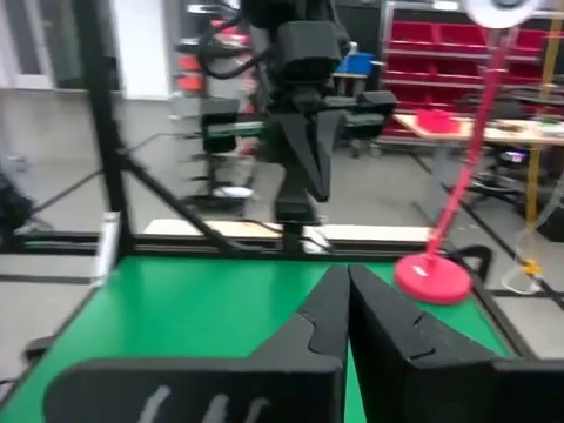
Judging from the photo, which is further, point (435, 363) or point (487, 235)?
point (487, 235)

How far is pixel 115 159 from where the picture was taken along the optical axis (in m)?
0.76

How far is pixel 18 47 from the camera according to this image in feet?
16.32

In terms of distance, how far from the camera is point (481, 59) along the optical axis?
12.867 feet

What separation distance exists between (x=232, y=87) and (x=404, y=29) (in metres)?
2.42

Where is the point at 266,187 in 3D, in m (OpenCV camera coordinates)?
(-0.135, -0.217, 3.449)

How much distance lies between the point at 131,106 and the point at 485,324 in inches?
232.41

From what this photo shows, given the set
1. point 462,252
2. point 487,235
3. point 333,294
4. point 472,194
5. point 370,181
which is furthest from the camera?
point 370,181

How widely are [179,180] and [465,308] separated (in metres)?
2.81

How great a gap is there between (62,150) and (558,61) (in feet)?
16.66

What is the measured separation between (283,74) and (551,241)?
9.970ft

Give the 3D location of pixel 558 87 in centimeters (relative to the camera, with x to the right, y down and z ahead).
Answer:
(249.0, -111.6, 321.1)

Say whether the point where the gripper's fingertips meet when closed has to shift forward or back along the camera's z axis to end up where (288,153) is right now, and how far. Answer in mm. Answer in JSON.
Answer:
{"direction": "forward", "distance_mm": 231}

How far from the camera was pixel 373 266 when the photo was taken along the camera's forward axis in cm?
80.3

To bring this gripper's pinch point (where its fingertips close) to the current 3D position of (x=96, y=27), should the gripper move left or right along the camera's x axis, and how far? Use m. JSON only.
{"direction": "left", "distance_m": 0.329}

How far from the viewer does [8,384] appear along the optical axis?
0.57 m

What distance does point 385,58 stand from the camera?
4.13m

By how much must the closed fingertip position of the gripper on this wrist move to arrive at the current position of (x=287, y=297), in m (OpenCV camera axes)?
(-0.007, 0.143, 0.603)

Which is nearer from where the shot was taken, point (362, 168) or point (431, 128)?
point (431, 128)

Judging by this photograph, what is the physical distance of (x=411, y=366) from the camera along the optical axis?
55 millimetres

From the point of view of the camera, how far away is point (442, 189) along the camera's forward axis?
3194mm

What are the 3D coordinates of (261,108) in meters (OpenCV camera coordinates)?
(-0.018, -0.093, 0.345)

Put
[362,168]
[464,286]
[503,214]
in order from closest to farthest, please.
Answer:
[464,286] < [503,214] < [362,168]

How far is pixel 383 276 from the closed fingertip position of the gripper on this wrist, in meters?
0.70

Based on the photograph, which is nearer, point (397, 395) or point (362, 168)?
point (397, 395)

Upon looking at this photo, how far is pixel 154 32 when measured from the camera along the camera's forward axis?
5017 mm

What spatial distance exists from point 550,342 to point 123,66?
555.5 cm
